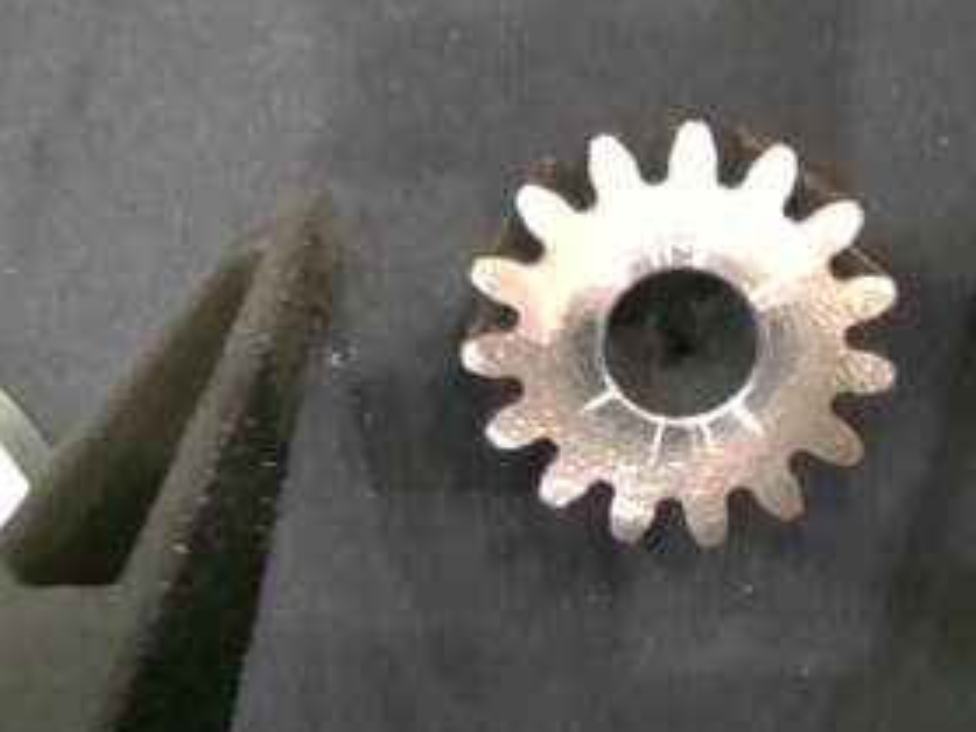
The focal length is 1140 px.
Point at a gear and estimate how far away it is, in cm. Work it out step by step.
Location: (683, 232)
Endpoints: (678, 134), (678, 499)
Span in pixels = 499 - 134 = 365 px
Physical span ≈ 3.6 cm
Distance from the camera = focal length × physical span / span in pixels = 1140 × 3.6 / 365 = 11.2 cm
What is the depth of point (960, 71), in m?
0.126
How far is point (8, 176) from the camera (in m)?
0.133
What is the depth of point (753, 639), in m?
0.143
